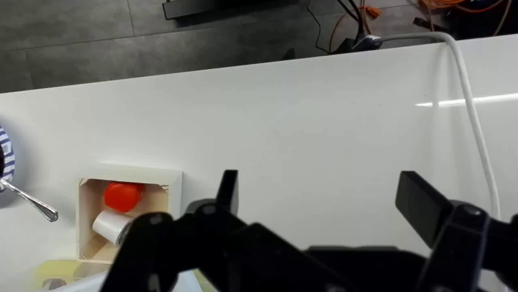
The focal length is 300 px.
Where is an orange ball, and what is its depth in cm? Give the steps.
Pixel: (122, 196)
Edges: (104, 196), (140, 199)
Span in the image = √((140 − 104)² + (199 − 196)²) = 36 px
Real span ≈ 5.1 cm
Depth = focal length × real span ÷ span in the image = 300 × 5.1 ÷ 36 = 42.5 cm
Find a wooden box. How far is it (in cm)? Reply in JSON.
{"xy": [175, 195], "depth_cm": 43.6}
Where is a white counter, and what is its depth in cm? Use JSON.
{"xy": [303, 122], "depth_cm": 46.1}
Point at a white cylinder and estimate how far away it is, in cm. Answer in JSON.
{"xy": [110, 226], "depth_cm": 44.3}
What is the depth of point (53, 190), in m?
0.47
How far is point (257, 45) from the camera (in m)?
1.26
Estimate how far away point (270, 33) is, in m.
1.25
